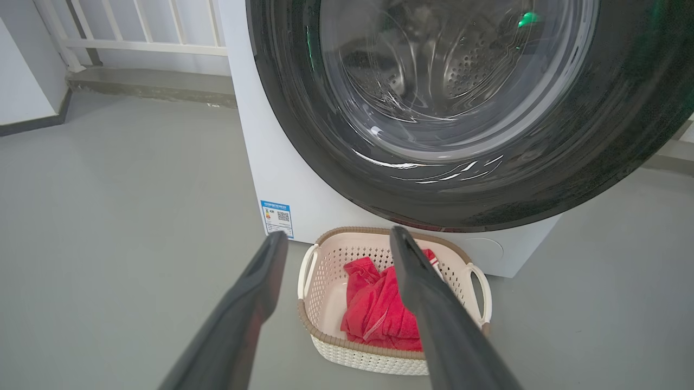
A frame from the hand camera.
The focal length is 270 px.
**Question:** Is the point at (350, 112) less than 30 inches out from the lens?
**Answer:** Yes.

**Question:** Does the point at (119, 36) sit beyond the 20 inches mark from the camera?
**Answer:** Yes.

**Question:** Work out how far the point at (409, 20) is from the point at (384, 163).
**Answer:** distance from the point at (409, 20) to the point at (384, 163) is roughly 7.4 inches

